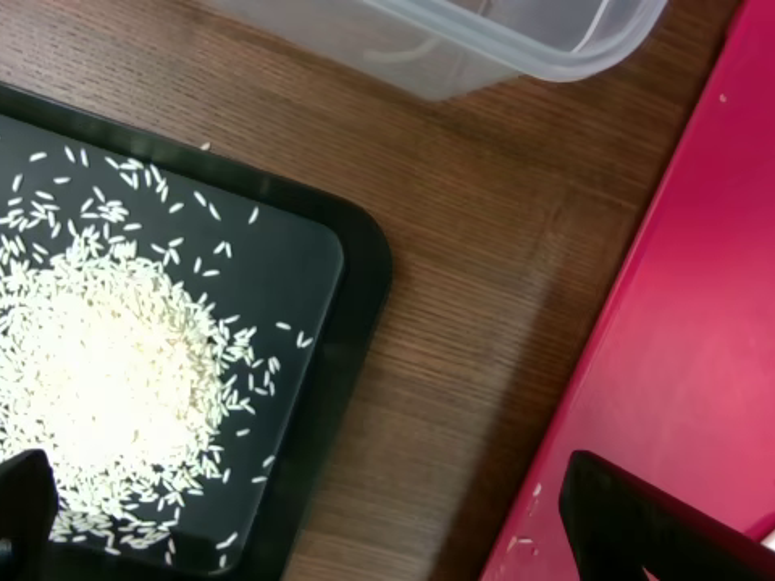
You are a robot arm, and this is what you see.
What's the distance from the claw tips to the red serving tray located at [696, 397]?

23.4 centimetres.

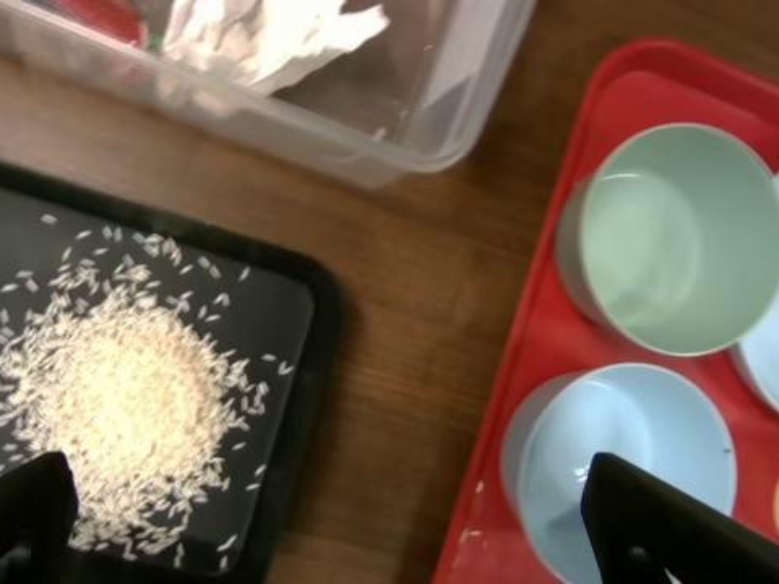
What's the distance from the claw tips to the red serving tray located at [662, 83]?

34.3 centimetres.

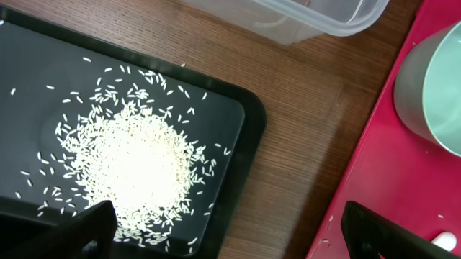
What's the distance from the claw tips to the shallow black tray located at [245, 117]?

12.9 centimetres.

